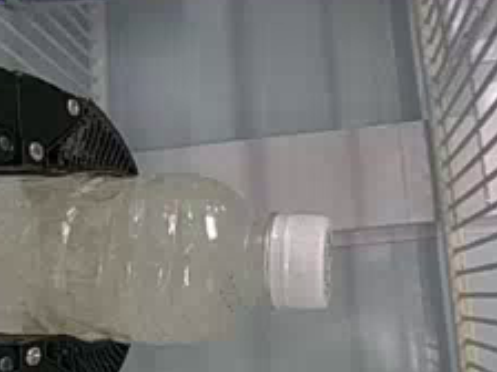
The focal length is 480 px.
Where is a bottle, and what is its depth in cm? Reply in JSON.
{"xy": [191, 257], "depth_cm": 14.2}
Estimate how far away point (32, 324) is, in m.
0.145
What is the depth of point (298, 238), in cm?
14.7
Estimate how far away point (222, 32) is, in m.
0.424
